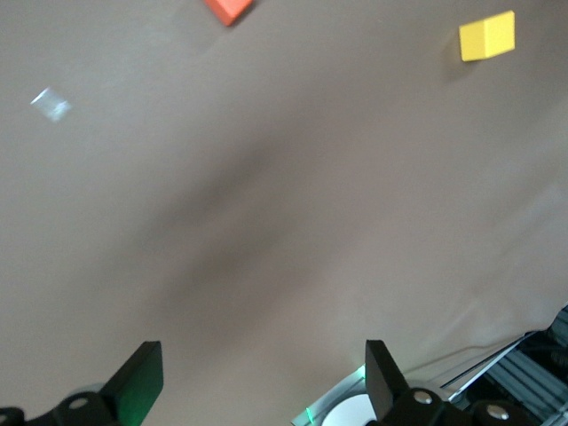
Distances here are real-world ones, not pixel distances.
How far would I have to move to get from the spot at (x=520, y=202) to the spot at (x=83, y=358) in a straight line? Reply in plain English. I get 30.9 inches.
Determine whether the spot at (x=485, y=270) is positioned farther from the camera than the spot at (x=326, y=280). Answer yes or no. yes
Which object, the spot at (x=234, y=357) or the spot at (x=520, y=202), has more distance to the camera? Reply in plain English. It's the spot at (x=520, y=202).
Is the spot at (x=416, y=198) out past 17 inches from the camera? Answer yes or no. yes
